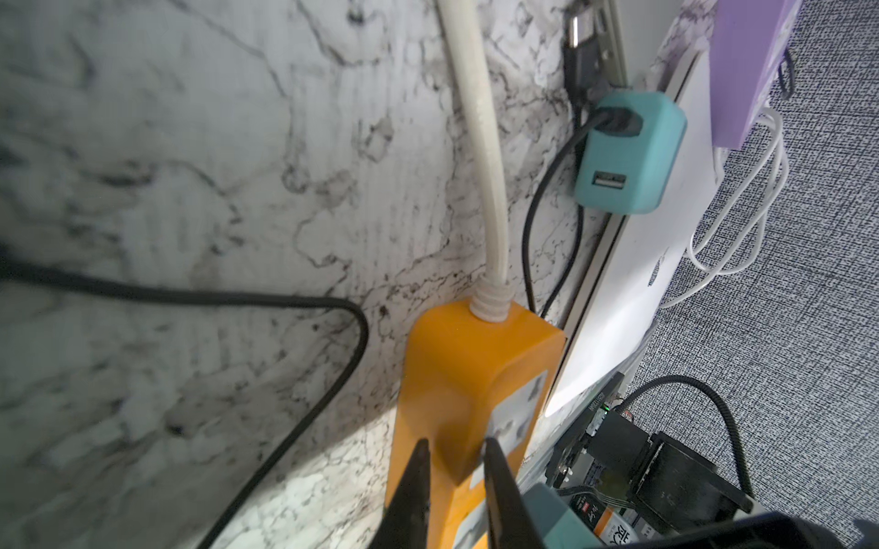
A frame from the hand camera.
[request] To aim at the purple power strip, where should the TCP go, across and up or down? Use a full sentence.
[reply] The planar move that aligns the end effector with the purple power strip is 16.8 cm to the right and 13.0 cm up.
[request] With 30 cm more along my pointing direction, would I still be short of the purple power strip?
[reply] No
